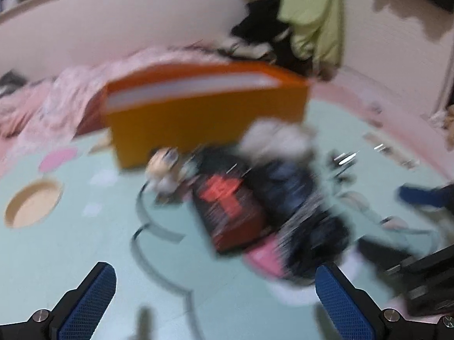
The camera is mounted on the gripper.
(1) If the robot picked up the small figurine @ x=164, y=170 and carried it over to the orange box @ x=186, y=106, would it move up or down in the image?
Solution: Up.
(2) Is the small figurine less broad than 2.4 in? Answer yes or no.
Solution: Yes.
